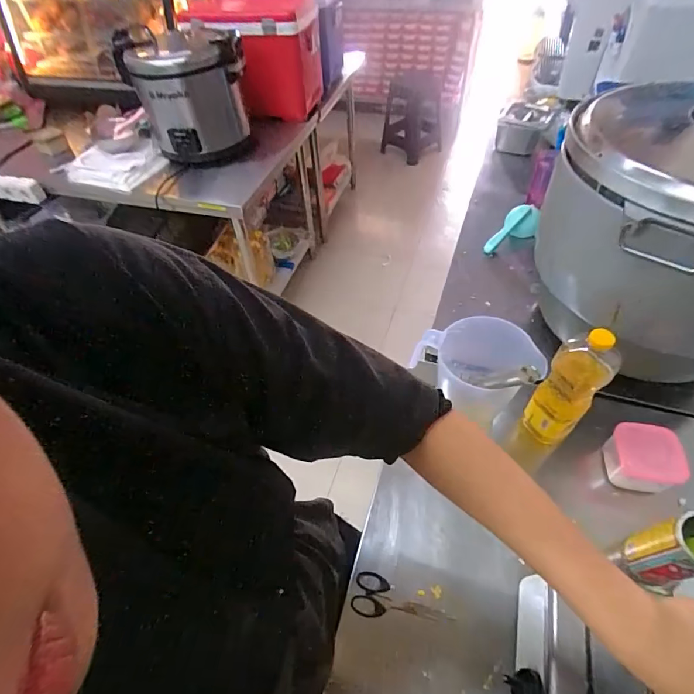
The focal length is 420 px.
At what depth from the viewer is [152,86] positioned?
1354 mm

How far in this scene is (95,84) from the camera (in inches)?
70.18

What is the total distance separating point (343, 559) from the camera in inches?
25.57

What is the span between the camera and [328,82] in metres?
2.199

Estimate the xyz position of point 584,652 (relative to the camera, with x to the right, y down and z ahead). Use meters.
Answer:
(0.286, 0.367, 0.504)

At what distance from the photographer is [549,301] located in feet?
3.329

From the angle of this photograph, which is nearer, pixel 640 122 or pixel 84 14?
pixel 640 122

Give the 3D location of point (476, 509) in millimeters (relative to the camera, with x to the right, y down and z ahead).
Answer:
(112, 141, 362)

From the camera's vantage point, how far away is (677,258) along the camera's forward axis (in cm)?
55.7

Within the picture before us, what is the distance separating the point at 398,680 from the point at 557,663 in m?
0.205

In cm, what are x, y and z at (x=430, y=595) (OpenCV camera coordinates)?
(12.5, 37.4, 62.9)

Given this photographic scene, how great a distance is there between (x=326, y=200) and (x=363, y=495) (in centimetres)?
187.1

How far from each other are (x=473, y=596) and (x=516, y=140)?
4.625 feet

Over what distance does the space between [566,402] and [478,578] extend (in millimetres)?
306

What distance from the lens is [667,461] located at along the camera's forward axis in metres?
0.658

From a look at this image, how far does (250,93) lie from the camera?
1699 millimetres

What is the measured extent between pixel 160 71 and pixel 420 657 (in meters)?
1.646

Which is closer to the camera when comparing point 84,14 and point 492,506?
point 492,506

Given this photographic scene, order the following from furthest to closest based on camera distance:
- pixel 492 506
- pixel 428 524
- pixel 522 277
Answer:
pixel 522 277
pixel 428 524
pixel 492 506

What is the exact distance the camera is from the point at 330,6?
1.797 m

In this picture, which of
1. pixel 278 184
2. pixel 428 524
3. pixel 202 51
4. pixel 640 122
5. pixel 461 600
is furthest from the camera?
pixel 278 184

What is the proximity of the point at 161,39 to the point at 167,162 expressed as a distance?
0.406m

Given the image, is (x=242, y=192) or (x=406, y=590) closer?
(x=406, y=590)
